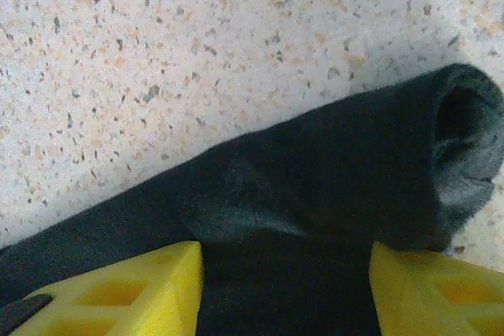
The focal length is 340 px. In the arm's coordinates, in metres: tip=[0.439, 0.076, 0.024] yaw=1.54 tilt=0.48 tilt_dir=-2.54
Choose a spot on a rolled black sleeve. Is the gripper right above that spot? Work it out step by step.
Rolled black sleeve: at (368, 173)
Going straight down, the gripper lands at: (292, 251)
Error right in the picture ≈ 0.021 m
Error up in the picture ≈ 0.026 m
Picture right, in the arm's axes = (cos(yaw), sin(yaw)) = (cos(1.54), sin(1.54)) = (0.031, 1.000)
Picture up, in the arm's axes = (-sin(yaw), cos(yaw)) = (-1.000, 0.031)
Move = error right × picture right + error up × picture up = 0.021 × (0.031, 1.000) + 0.026 × (-1.000, 0.031) = (-0.025, 0.022) m
New position = tip + move = (0.439, 0.076) + (-0.025, 0.022) = (0.414, 0.098) m
Distance to move = √((-0.025)² + 0.022²) = 0.033 m
Lined up (within 0.02 m)? 0.033 ≥ 0.02, so no
